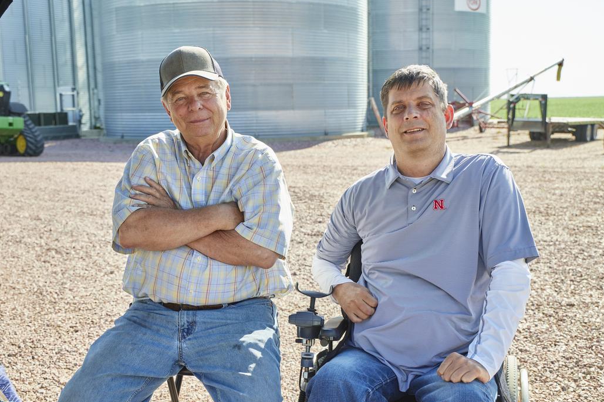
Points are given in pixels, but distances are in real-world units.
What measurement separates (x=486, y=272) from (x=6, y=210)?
7777mm

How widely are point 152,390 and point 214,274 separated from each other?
0.50 m

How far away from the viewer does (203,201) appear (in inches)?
116

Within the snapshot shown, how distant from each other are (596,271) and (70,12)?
2241 cm

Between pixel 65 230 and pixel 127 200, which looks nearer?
pixel 127 200

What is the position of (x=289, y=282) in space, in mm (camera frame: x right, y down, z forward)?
(-52, 343, 2987)

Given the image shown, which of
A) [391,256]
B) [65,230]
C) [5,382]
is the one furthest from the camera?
[65,230]

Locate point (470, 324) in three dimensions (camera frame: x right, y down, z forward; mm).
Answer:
(609, 447, 2559)

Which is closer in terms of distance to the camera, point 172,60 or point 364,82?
point 172,60

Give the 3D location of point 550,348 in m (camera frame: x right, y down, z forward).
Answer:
(1.53, 0.91, 4.38)

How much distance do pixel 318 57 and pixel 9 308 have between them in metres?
16.7

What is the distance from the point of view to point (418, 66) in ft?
9.60

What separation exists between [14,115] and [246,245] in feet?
52.0

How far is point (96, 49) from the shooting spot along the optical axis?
2503 centimetres

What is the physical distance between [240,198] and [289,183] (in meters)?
8.77

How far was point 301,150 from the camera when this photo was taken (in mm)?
18655

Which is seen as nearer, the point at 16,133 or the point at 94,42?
the point at 16,133

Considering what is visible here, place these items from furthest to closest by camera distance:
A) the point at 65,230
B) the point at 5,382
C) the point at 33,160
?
the point at 33,160 > the point at 65,230 > the point at 5,382

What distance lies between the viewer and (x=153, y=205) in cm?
291

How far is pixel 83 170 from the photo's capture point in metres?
13.3

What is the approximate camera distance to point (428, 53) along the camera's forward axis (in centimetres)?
2856

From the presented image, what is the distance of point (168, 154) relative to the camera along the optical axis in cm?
301

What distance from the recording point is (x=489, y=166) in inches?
105
